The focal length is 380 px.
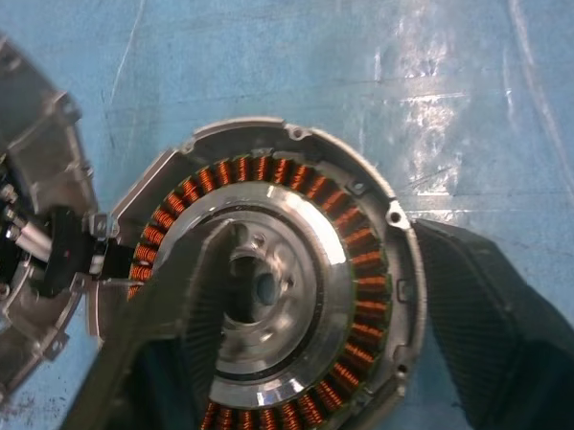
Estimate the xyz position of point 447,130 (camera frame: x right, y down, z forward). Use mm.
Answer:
(50, -26, 117)

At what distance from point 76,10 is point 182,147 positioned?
0.354 feet

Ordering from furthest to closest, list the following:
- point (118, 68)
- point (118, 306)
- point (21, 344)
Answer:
1. point (118, 68)
2. point (118, 306)
3. point (21, 344)

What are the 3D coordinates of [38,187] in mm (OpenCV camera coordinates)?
(-63, -7, 94)

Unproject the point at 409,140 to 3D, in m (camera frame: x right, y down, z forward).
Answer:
(0.039, -0.024, 0.120)

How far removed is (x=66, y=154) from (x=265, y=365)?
79 mm

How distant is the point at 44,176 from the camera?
0.326 ft

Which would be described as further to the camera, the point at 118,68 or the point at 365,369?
the point at 118,68

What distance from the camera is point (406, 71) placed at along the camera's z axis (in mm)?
123

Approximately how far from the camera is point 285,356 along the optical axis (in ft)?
0.336

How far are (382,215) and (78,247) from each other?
0.083m

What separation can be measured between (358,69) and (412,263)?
0.228 feet

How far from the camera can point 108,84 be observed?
0.159 m

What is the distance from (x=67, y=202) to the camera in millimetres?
104

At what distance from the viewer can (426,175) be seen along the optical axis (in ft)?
0.382

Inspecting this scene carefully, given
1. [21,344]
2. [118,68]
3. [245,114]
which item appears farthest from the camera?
[118,68]

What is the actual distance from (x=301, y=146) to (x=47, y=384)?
0.453 feet

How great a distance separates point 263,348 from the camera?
104mm

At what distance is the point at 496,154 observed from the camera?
11.2cm

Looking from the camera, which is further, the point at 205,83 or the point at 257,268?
the point at 205,83

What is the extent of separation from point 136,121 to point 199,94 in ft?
0.097

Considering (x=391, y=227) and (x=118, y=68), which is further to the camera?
(x=118, y=68)

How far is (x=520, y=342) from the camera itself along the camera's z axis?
0.063m
